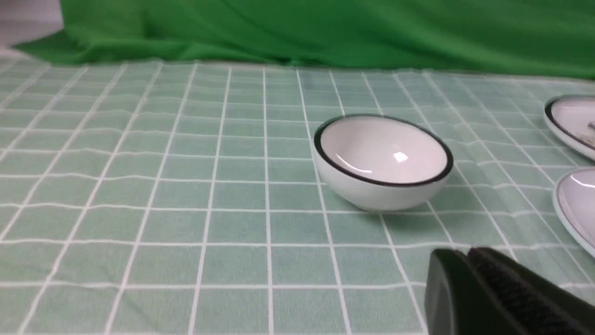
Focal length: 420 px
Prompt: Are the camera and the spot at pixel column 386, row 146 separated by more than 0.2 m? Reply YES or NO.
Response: YES

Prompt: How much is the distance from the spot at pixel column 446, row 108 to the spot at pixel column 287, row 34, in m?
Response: 0.245 m

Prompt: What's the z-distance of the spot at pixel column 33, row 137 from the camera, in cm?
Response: 40.4 cm

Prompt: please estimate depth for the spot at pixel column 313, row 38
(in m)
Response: 0.612 m

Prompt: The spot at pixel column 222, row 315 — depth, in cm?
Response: 26.0 cm

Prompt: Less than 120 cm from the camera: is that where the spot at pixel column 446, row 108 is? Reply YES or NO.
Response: YES

